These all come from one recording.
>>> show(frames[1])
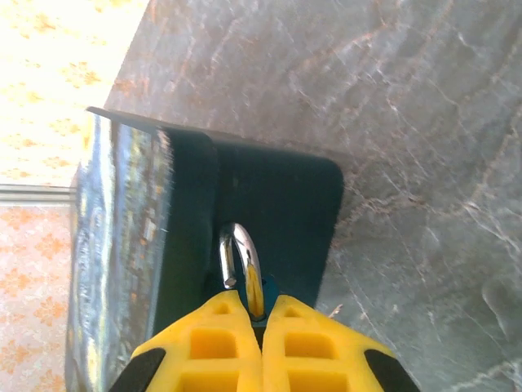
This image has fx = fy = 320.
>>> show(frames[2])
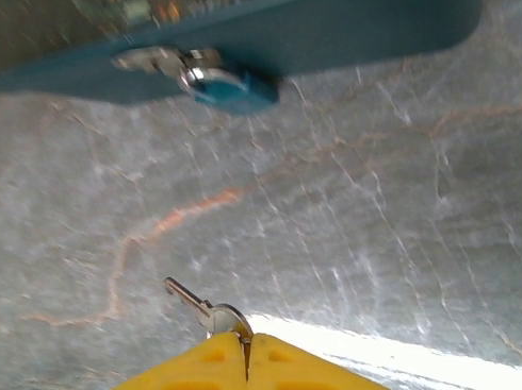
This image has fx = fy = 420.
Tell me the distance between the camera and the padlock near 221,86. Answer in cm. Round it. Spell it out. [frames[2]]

fifteen centimetres

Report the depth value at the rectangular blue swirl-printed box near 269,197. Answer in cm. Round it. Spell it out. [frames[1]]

ten centimetres

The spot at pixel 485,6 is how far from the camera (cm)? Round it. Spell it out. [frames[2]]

thirteen centimetres

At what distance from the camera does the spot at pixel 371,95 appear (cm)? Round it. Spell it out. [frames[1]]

twelve centimetres

